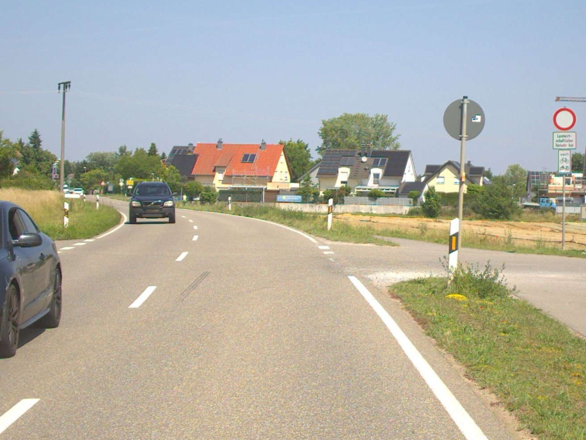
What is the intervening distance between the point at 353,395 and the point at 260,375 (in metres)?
1.34

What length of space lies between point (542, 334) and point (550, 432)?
23.9 feet

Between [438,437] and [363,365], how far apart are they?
3.81 m

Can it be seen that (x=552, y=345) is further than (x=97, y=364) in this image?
Yes

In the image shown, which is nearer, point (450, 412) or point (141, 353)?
point (450, 412)

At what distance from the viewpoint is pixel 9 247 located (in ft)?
48.6

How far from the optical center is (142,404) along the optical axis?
34.7ft

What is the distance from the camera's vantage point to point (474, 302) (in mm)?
19815

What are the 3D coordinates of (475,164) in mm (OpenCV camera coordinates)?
(2607, -792, 21735)

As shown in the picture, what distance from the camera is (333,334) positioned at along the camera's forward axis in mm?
15481

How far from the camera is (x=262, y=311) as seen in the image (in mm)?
18207

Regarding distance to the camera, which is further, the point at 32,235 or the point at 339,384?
the point at 32,235

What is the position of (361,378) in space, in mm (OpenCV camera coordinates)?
(542, 1245, 12077)

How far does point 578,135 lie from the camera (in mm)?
37805

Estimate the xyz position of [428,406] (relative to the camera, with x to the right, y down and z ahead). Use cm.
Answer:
(95, 130, 1069)

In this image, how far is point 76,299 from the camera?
16.6m

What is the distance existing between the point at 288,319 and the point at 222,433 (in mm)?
7762

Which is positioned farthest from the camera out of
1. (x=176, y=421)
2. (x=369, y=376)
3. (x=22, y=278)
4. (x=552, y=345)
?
(x=552, y=345)

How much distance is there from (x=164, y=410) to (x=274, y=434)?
3.76 feet

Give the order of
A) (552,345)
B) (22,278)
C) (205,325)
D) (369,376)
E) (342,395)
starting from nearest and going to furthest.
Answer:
(342,395), (369,376), (22,278), (552,345), (205,325)

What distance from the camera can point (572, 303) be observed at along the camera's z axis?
22.0 metres

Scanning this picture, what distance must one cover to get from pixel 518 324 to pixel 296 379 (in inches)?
233

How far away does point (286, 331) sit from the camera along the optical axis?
1579 cm
